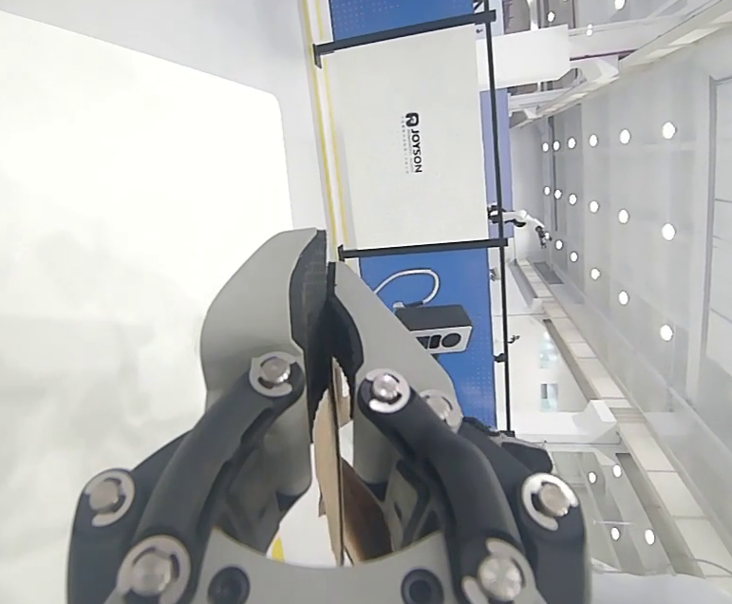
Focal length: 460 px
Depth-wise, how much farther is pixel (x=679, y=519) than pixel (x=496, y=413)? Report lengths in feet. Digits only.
5.7
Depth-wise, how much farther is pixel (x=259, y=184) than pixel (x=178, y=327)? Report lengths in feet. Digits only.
0.6
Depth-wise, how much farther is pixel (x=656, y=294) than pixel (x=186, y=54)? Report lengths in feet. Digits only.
15.4
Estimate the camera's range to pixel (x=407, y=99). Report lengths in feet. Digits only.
9.7
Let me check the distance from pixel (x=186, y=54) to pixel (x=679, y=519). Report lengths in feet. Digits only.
21.4
